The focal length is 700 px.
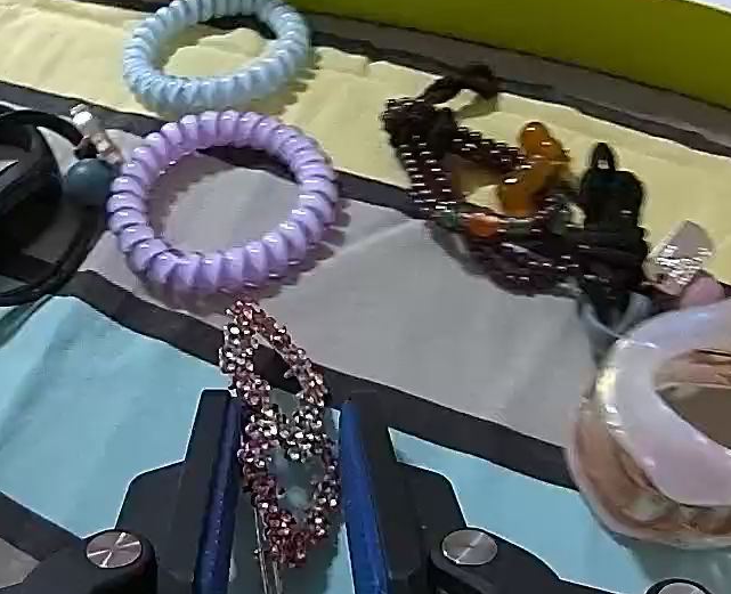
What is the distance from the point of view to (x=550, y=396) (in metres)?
0.138

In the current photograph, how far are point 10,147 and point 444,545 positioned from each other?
6.16 inches

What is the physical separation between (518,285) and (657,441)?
59mm

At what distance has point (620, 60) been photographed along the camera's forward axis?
0.188 meters

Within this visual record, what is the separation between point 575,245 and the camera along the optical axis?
0.457 ft

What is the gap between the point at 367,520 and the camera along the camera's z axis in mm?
90

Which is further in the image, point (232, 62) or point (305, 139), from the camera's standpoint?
point (232, 62)

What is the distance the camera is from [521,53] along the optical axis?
19.8cm

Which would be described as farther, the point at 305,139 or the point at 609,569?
the point at 305,139

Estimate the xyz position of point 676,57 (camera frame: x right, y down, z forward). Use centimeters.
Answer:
(9.1, -6.6, 18.0)

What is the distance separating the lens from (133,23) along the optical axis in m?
0.203

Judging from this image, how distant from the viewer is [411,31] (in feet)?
0.662

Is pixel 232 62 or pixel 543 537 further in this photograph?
pixel 232 62

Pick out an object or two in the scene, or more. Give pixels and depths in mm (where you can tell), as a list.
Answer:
- pale blue spiral hair tie (217, 48)
- purple spiral hair tie (220, 208)
- pink rhinestone hair clip (283, 432): 125 mm

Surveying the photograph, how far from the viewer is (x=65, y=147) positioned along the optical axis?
17.1 centimetres

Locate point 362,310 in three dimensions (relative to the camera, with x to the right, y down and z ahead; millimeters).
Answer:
(-1, 3, 148)

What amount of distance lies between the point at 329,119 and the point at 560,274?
0.238 ft

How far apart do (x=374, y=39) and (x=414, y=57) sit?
1.4cm
